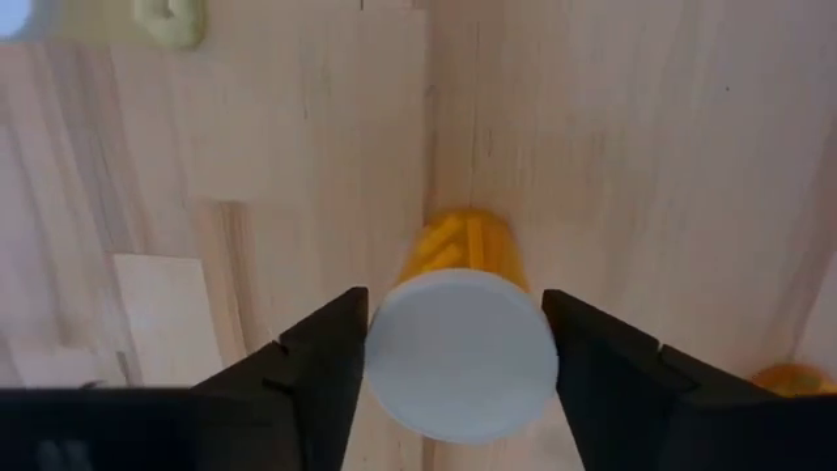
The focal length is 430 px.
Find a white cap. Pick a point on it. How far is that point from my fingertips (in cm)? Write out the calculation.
Where the fingertips would meet: at (460, 314), depth ~ 11.0 cm
White cap: at (461, 342), depth ~ 8.3 cm
Ahead = object depth - fingertip depth = 8.3 - 11.0 = -2.7 cm
Right of the fingertips ~ -0.2 cm
Down from the fingertips ~ 0.1 cm
Distance = sqrt(ahead**2 + right**2 + down**2) = sqrt((-2.7)**2 + (-0.2)**2 + 0.1**2) = 2.7 cm
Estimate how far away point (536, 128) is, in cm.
12.7
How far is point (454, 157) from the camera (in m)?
0.135
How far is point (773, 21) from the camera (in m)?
0.107
